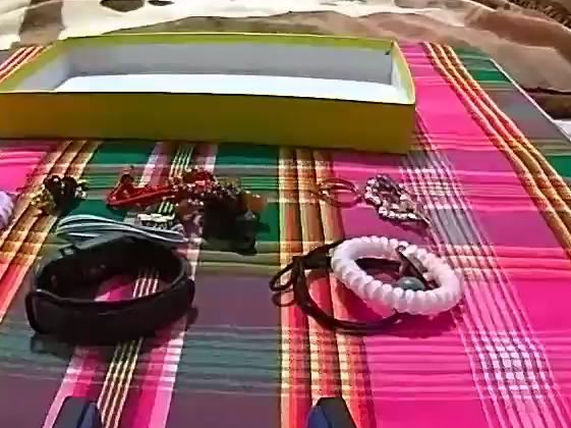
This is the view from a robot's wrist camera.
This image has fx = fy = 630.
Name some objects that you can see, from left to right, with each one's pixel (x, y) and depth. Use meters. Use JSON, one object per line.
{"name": "black wristband", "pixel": [60, 303], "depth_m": 0.231}
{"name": "black cord bracelet", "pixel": [290, 284], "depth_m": 0.257}
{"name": "white beaded bracelet", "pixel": [447, 291], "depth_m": 0.235}

